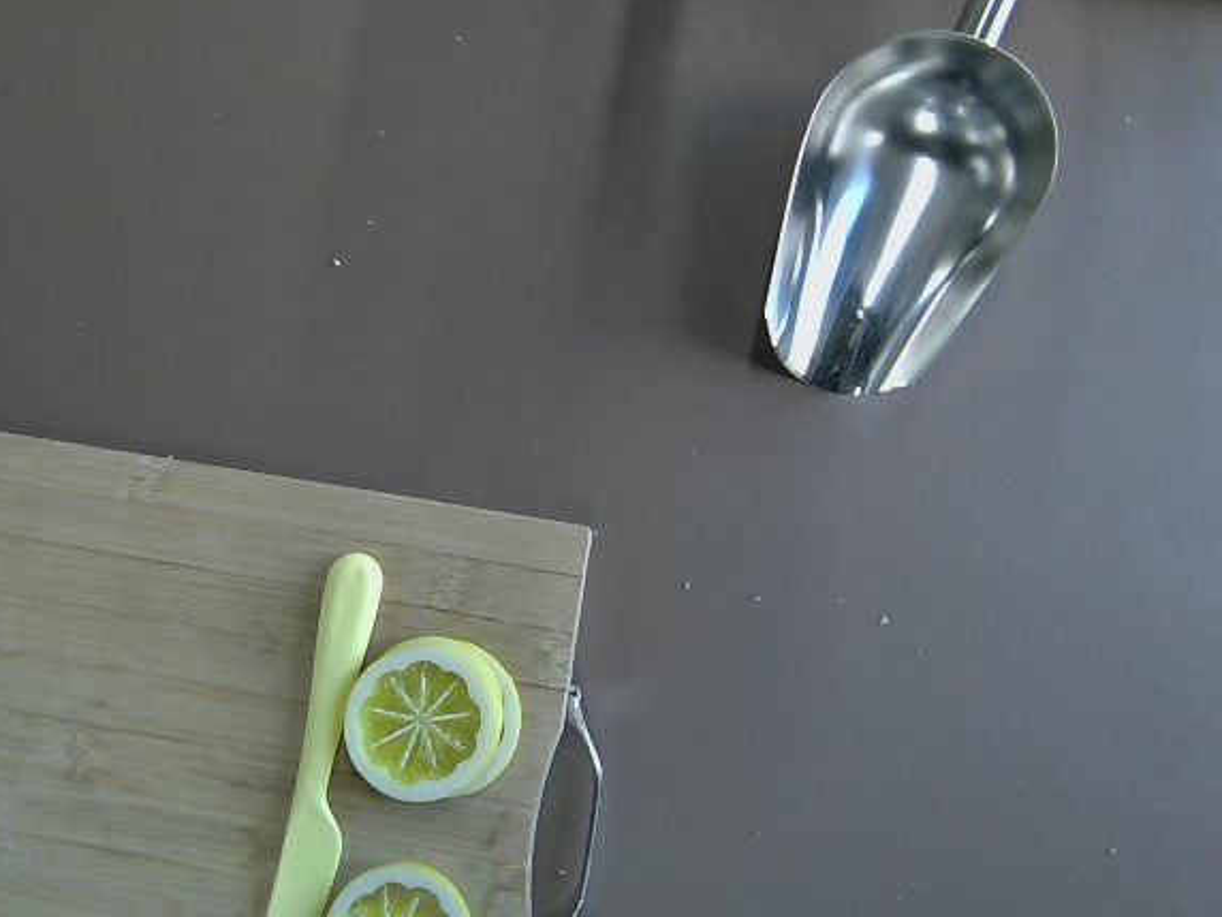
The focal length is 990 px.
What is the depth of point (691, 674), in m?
0.405
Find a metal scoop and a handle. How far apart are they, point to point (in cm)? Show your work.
Metal scoop: at (926, 167), depth ~ 41.4 cm
Handle: at (988, 13), depth ~ 39.7 cm
Offset across the image ~ 6.1 cm
Depth offset = 41.4 - 39.7 = 1.7 cm
Distance = sqrt(offset across the image**2 + depth offset**2) = sqrt(6.1**2 + 1.7**2) = 6.3 cm
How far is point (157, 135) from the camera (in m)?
0.453
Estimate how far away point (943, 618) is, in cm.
40.5
